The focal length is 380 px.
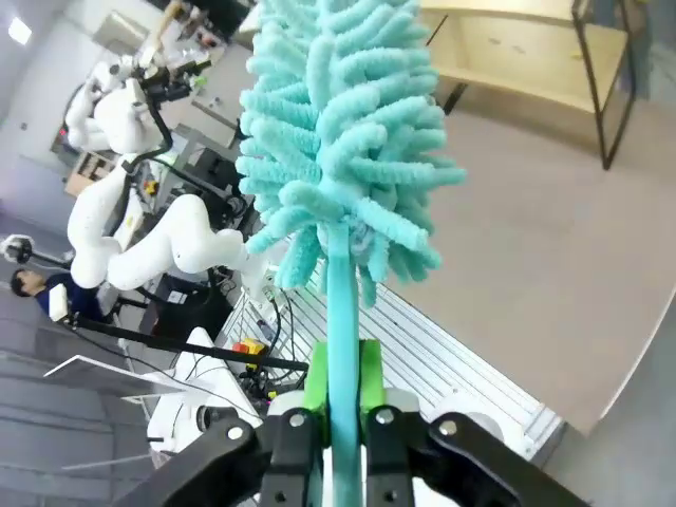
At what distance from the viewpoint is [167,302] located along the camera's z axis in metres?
2.268

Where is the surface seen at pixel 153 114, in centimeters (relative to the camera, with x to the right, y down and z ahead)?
(-44.8, -36.0, 80.7)

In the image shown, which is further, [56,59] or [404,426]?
[56,59]

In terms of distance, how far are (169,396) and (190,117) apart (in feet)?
8.488

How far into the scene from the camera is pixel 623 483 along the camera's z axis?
948 millimetres

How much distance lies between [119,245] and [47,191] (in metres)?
5.952

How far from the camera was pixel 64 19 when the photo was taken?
4.045m

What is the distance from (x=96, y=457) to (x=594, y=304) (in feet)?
13.016

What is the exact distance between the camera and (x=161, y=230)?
98.0 cm

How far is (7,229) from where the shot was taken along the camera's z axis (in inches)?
169.06

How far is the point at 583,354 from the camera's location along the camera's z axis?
1.657 ft

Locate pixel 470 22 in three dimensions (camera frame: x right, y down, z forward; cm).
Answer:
(26.7, -48.6, 63.6)

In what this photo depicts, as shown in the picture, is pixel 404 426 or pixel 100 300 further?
pixel 100 300

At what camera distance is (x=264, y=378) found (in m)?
1.124

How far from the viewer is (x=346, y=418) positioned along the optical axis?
4.41 inches

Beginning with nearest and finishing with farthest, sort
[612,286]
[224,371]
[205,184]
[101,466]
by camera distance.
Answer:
[612,286] → [224,371] → [205,184] → [101,466]

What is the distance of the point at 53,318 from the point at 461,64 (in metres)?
0.807

